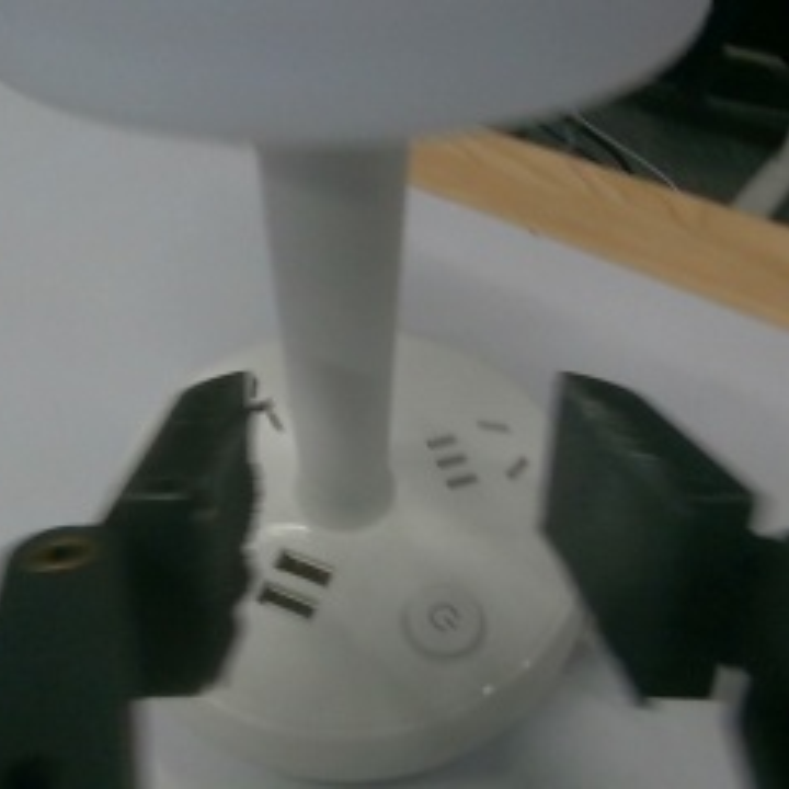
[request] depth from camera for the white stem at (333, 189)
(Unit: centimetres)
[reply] 10.4 centimetres
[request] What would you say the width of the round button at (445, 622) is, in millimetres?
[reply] 16 millimetres
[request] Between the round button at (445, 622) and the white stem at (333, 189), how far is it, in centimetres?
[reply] 9.3 centimetres
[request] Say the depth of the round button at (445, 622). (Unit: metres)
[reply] 0.149 metres
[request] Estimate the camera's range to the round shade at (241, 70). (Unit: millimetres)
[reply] 60 millimetres
